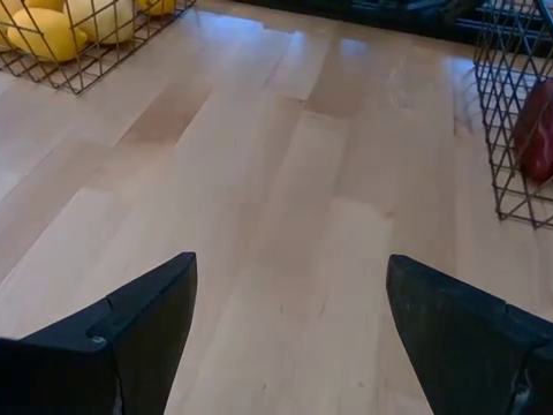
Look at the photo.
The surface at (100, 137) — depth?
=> 0.314 meters.
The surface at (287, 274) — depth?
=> 0.247 meters.
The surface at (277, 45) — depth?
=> 0.437 meters.
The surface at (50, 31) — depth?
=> 0.349 meters.
